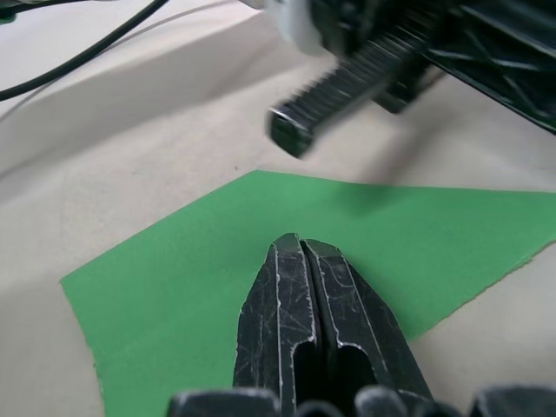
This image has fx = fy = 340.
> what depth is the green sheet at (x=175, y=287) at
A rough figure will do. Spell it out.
Eleven centimetres.
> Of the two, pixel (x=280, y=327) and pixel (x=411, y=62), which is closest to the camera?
Pixel (x=280, y=327).
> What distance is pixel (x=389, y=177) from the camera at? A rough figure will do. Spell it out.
Twelve centimetres.
